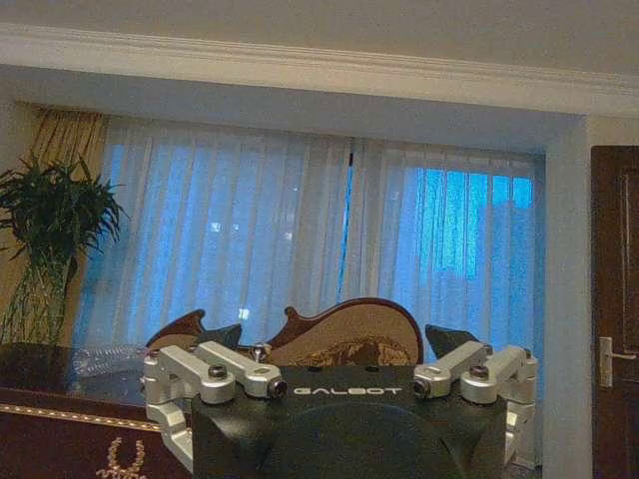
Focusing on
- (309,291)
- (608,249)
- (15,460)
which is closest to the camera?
(15,460)

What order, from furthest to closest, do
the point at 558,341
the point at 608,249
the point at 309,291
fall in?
1. the point at 309,291
2. the point at 558,341
3. the point at 608,249

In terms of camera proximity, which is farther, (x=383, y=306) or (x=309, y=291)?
(x=309, y=291)

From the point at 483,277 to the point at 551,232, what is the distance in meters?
0.669

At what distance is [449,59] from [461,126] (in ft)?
1.532

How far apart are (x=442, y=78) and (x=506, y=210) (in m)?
1.316

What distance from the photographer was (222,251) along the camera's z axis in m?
3.112

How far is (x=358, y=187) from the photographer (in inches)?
124.54

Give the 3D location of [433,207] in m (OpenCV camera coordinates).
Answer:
(0.942, -0.279, 3.113)

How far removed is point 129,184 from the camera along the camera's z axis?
3.186 m

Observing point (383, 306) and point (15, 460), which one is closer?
point (15, 460)

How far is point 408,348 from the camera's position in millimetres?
2265

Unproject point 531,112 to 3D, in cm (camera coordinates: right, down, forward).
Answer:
(125.0, -75.2, 224.5)

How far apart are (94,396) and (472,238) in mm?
2876

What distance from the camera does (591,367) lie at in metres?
1.978

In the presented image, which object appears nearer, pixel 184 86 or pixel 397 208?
pixel 184 86

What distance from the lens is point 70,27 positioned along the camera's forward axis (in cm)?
237.6

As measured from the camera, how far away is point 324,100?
2.424 metres

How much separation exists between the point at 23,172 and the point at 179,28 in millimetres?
1802

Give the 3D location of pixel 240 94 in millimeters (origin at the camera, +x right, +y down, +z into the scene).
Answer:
(-478, -936, 2465)

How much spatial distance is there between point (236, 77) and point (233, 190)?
1027mm

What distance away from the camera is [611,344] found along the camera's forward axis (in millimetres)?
1890

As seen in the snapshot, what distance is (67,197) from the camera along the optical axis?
2331 millimetres
